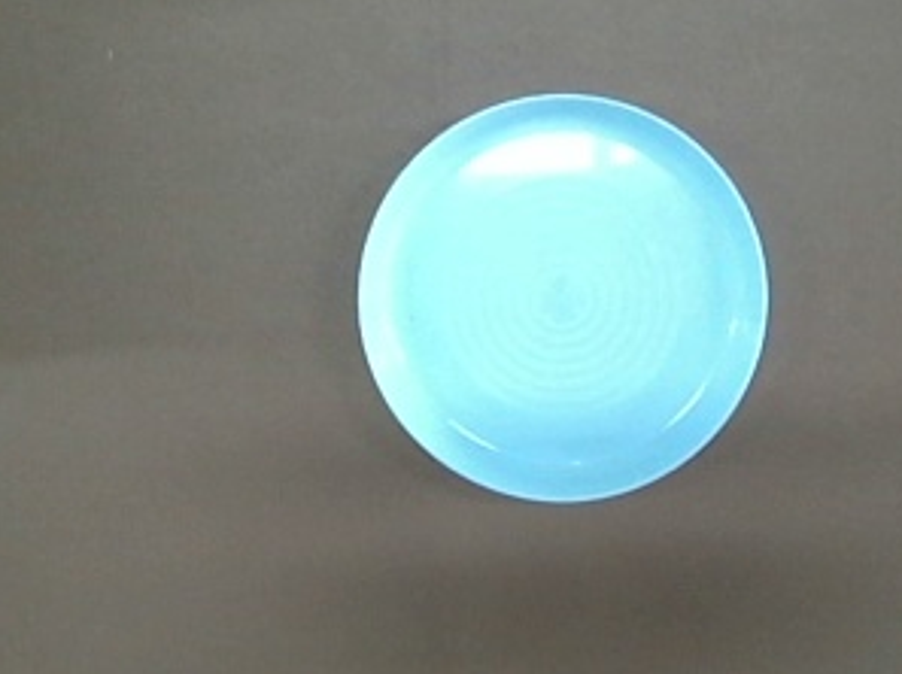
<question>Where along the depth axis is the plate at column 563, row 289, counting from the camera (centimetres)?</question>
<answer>54.6 centimetres</answer>
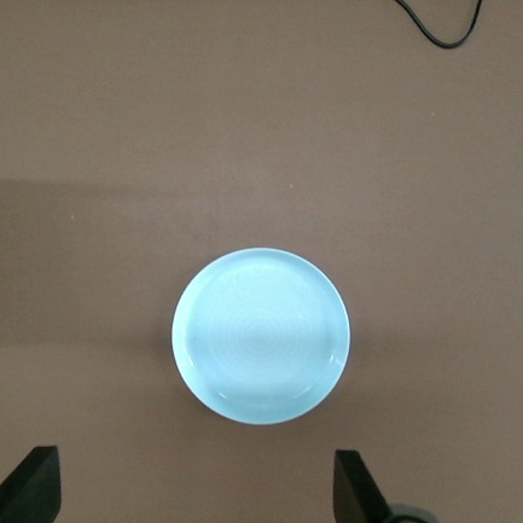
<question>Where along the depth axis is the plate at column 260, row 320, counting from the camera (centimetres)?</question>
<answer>50.1 centimetres</answer>
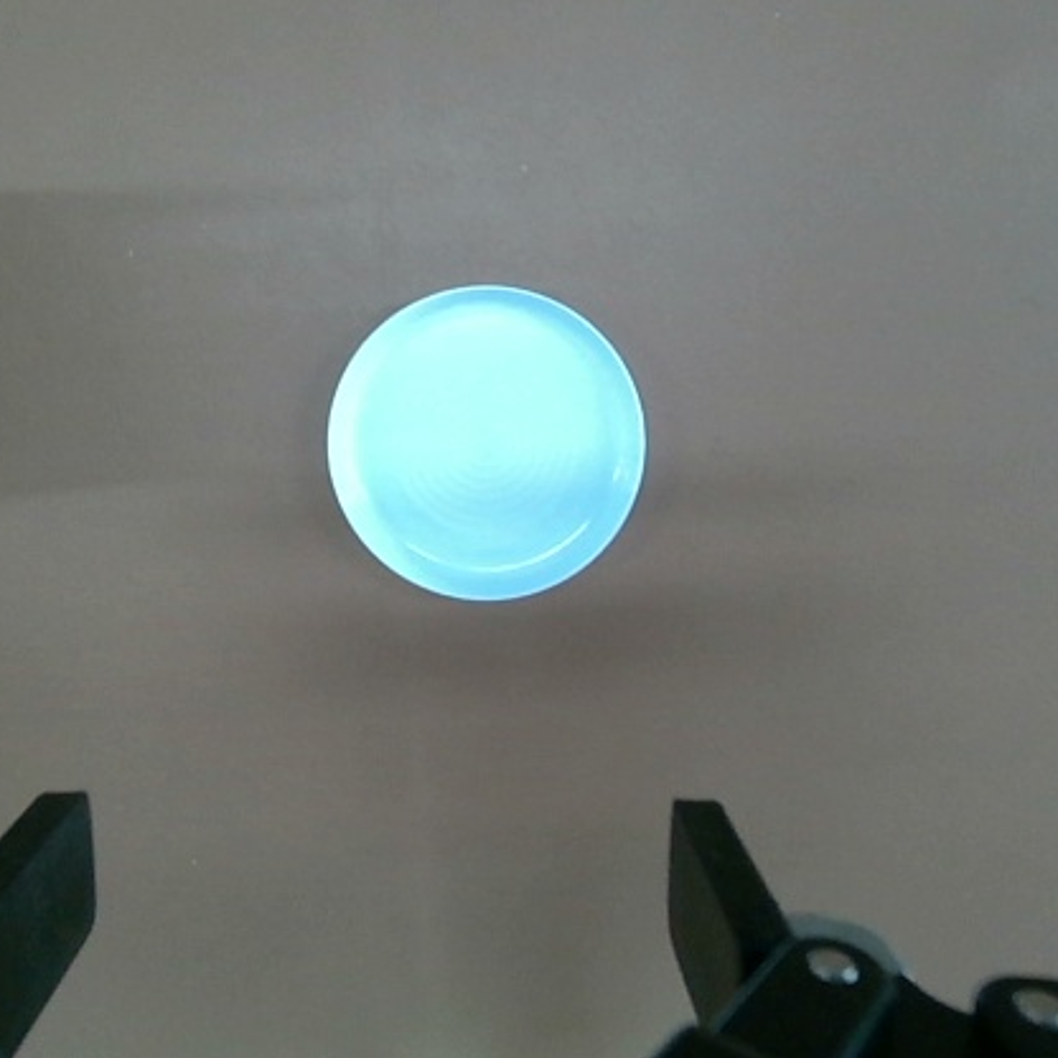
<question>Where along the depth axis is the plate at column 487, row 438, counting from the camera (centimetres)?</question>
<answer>58.9 centimetres</answer>
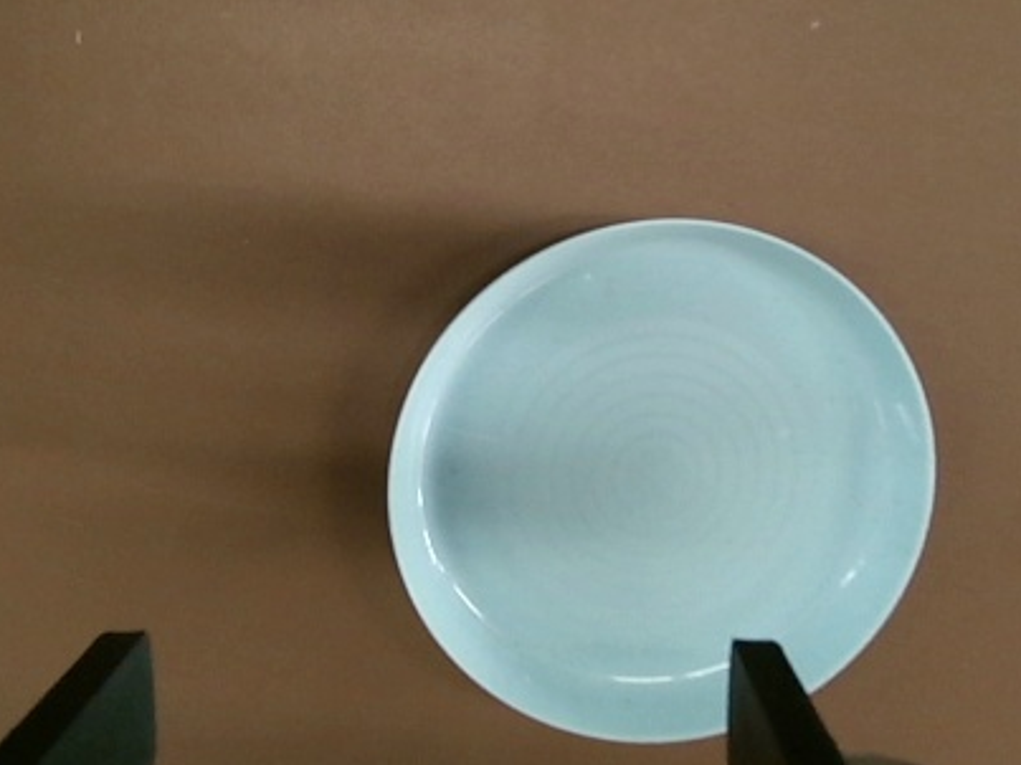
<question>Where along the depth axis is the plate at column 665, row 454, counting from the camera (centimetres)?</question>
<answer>34.0 centimetres</answer>
